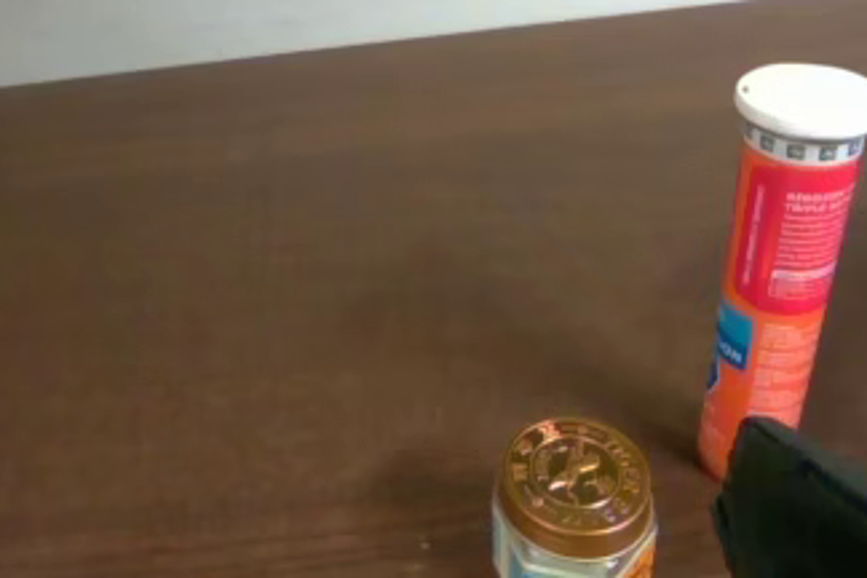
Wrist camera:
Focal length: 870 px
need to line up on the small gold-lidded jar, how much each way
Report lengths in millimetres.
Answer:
Right: 67 millimetres and down: 102 millimetres.
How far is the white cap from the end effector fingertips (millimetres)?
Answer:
184 millimetres.
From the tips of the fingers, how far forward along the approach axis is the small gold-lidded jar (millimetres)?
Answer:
91 millimetres.
